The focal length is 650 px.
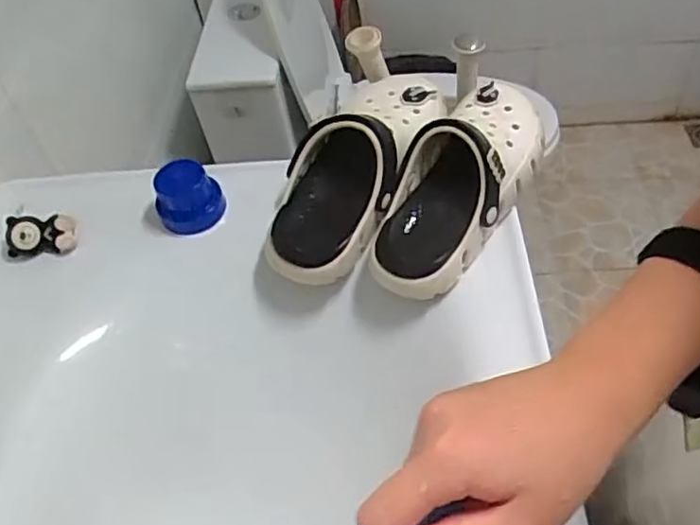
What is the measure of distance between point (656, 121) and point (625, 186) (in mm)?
295

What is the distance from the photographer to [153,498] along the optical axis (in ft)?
2.04

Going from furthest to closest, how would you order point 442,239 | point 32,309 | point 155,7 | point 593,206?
point 593,206 → point 155,7 → point 32,309 → point 442,239

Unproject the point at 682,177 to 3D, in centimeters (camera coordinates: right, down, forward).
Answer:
(95.8, -24.0, 173.1)

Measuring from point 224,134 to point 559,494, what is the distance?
3.314ft

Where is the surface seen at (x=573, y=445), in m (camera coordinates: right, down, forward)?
(0.091, 0.074, 0.261)

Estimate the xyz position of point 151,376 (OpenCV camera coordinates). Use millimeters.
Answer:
(-177, 102, 648)

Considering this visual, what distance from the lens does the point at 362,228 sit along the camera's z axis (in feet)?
1.95

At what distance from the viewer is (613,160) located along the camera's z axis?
1761 millimetres

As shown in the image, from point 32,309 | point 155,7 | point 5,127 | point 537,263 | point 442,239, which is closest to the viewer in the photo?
point 442,239

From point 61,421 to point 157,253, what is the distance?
0.16 m

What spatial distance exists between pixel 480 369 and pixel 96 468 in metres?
0.35

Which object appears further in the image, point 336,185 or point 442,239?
point 336,185

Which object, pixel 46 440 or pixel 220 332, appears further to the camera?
pixel 220 332

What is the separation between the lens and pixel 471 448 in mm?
255

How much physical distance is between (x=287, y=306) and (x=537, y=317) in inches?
9.71

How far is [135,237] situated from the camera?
66.4 centimetres

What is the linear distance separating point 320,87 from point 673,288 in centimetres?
124.6

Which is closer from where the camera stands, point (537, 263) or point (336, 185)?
point (336, 185)

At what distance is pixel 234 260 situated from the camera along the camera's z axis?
68.0 centimetres

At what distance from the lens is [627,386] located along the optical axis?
10.64 inches

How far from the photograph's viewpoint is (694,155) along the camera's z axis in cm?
171.4

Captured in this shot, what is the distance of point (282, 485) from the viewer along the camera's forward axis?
25.42 inches
